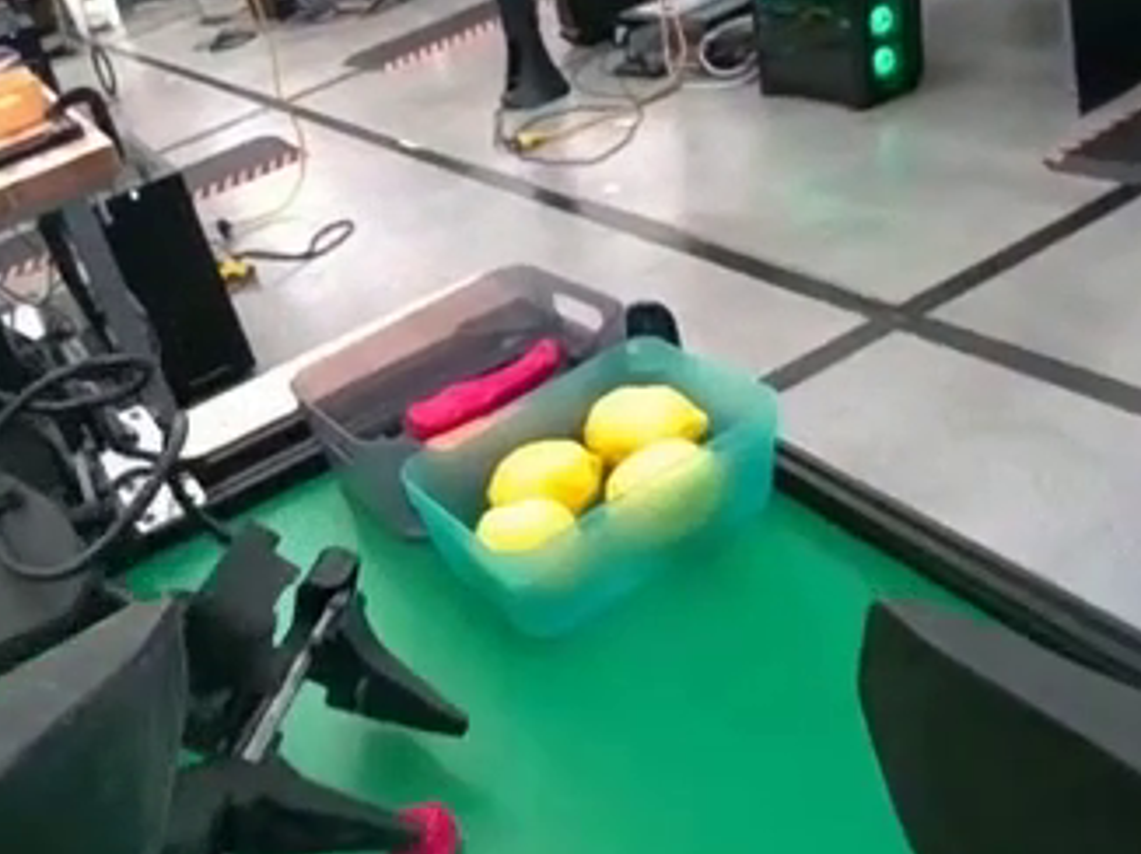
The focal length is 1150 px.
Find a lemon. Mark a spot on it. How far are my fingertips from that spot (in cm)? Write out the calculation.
Where the fingertips would meet: at (515, 655), depth ≈ 10.9 cm
Lemon: at (642, 414), depth ≈ 67.1 cm
Forward = object depth − fingertip depth = 67.1 − 10.9 = 56.2 cm
Right of the fingertips ≈ 12.9 cm
Down from the fingertips ≈ -4.5 cm
Total distance = √(forward² + right² + down²) = √(56.2² + 12.9² + (-4.5)²) = 57.8 cm
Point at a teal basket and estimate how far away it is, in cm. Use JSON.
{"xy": [565, 582], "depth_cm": 59.5}
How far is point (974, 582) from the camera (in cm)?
54.4
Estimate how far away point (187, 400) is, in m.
2.91
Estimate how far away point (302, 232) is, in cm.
388.5
